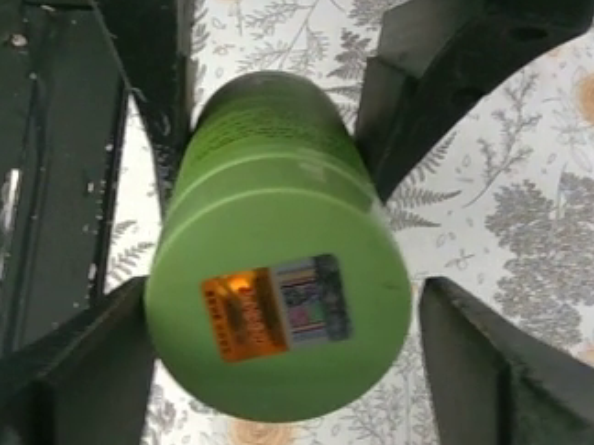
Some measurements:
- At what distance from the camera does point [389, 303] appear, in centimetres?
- 13.2 centimeters
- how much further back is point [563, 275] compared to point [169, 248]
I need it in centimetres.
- 35.1 centimeters
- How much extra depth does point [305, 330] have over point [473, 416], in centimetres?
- 3.1 centimeters
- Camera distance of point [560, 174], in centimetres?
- 49.4 centimeters
